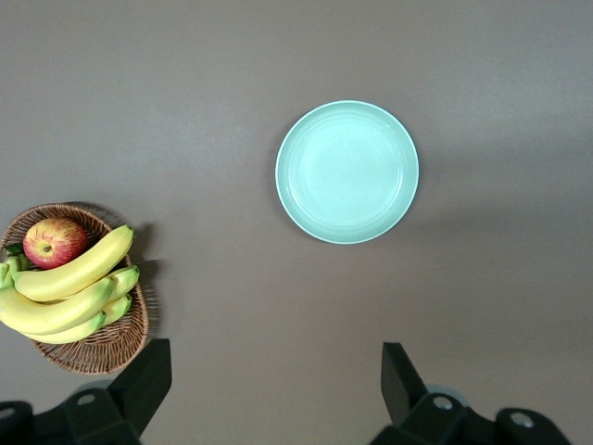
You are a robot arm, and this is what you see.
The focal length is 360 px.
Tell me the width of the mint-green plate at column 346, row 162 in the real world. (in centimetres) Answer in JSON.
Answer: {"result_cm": 20.0}
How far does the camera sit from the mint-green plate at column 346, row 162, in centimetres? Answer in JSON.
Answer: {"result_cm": 51.5}
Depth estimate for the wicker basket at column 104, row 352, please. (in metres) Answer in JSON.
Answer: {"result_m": 0.582}
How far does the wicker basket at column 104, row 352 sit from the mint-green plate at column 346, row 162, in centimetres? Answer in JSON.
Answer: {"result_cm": 49.3}
